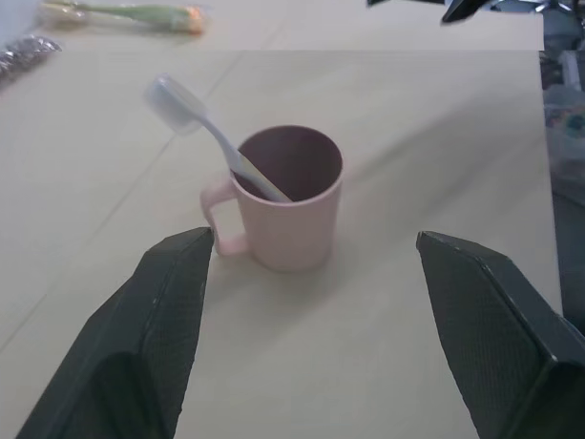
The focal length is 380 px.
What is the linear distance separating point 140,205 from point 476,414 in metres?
0.358

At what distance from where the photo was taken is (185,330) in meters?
0.077

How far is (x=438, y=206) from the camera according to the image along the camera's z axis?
0.352m

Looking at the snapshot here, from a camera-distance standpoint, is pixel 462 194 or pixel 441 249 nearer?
pixel 441 249

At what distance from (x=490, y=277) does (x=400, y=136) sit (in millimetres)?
367

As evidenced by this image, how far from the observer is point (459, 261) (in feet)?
0.266

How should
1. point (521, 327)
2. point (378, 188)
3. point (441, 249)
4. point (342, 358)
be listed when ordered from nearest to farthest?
point (521, 327) < point (441, 249) < point (342, 358) < point (378, 188)

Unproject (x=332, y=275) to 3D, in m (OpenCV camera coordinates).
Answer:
(0.033, 0.046, 0.308)

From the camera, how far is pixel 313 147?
28.6 cm

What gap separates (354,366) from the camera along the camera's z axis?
0.863 feet

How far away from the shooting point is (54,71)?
0.543m

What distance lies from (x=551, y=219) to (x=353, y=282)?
199mm

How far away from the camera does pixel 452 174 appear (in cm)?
37.9

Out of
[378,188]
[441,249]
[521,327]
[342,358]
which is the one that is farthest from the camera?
[378,188]

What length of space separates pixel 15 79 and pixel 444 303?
0.661 metres

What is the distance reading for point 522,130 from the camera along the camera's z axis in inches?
16.72

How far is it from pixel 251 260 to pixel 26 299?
0.194 meters

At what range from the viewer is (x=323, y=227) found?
0.282 m

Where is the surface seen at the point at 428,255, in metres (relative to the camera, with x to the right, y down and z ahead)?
(0.036, 0.009, 0.099)

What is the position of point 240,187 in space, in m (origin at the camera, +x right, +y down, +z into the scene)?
(-0.036, -0.022, 0.264)

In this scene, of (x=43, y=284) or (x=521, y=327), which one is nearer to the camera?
(x=521, y=327)

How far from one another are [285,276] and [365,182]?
0.131 metres

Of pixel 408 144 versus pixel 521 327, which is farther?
pixel 408 144
